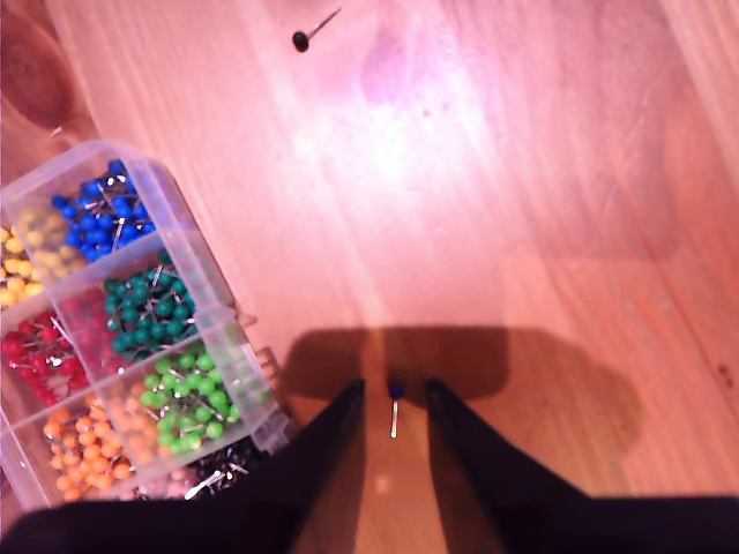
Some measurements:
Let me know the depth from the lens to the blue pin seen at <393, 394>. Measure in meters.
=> About 0.132 m from the camera.
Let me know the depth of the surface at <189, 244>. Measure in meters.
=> About 0.128 m from the camera.
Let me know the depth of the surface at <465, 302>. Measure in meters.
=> About 0.130 m from the camera.
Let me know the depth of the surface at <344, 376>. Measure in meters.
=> About 0.135 m from the camera.
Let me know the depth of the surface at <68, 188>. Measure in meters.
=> About 0.128 m from the camera.
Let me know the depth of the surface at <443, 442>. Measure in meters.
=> About 0.105 m from the camera.
